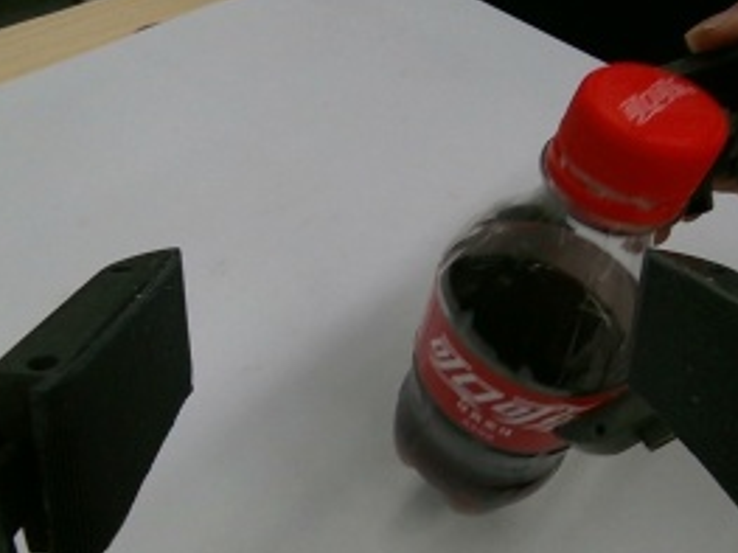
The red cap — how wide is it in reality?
It's about 29 millimetres across.
